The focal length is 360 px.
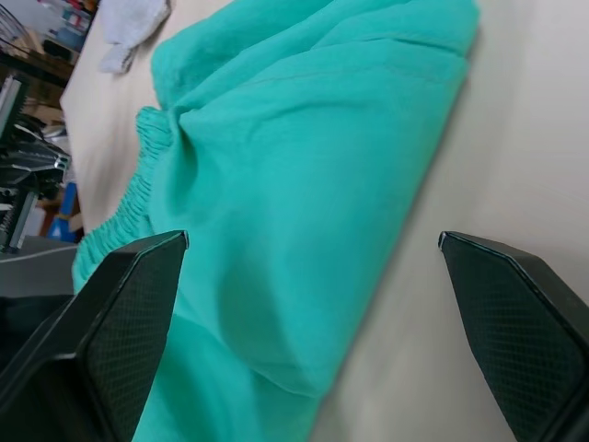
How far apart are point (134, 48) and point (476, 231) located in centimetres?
38.6

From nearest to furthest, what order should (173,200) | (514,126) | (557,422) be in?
1. (557,422)
2. (514,126)
3. (173,200)

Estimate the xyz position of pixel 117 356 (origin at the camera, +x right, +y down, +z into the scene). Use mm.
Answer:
(-31, 24, 63)

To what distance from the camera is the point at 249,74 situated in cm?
13.8

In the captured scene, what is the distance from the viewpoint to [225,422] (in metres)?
0.113

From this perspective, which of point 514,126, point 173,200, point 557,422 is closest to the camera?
point 557,422

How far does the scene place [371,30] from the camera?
0.320 feet

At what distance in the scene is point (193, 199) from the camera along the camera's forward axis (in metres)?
0.142

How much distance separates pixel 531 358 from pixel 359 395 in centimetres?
5.5

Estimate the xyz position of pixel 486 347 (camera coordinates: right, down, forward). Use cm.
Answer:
(4.3, 2.9, 8.0)

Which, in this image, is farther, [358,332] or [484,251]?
[358,332]

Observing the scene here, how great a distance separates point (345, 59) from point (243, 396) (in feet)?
0.333

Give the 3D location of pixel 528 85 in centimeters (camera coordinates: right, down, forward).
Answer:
(6.2, -3.5, 9.5)

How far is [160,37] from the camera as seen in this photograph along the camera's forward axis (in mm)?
327

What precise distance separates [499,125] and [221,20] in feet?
0.424

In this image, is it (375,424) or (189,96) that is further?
(189,96)

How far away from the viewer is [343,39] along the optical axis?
0.104 meters

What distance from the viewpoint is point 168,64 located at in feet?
0.601

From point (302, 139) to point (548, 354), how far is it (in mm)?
76

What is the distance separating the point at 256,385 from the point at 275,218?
49mm

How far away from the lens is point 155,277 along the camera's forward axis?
0.080m

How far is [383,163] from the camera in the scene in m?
0.095

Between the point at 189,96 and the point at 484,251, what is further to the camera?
the point at 189,96
